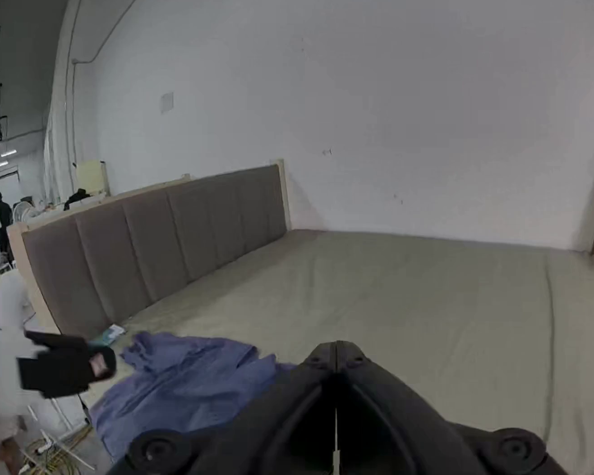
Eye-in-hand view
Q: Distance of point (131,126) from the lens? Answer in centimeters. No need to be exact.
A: The camera is 223 cm from point (131,126).
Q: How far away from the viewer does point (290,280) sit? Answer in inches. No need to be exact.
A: It's about 32 in away.
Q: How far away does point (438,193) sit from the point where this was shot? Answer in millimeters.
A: Estimated at 930 mm.
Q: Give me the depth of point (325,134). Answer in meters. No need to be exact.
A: Around 1.13 m.
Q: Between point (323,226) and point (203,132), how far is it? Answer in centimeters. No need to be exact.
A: Around 107 cm.
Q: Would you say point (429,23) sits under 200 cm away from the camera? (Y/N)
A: Y
